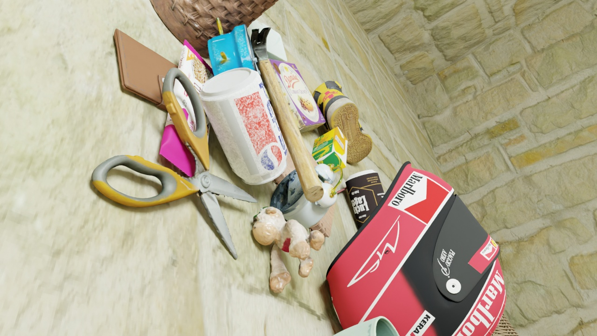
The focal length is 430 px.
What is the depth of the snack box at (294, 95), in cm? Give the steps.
Endpoints: (282, 61), (313, 130)
Real size ~ 15.2 cm
Apparent size = sqrt((313 - 282)**2 + (130 - 61)**2) = 76 px
Depth = focal length * real size / apparent size = 430 * 15.2 / 76 = 86.0 cm
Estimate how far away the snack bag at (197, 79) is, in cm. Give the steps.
Endpoints: (196, 51), (176, 168)
Real size ~ 14.5 cm
Apparent size = sqrt((196 - 176)**2 + (168 - 51)**2) = 119 px
Depth = focal length * real size / apparent size = 430 * 14.5 / 119 = 52.4 cm
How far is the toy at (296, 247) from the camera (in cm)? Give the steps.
Endpoints: (304, 227), (270, 290)
Real size ~ 8.9 cm
Apparent size = sqrt((304 - 270)**2 + (290 - 227)**2) = 72 px
Depth = focal length * real size / apparent size = 430 * 8.9 / 72 = 53.2 cm
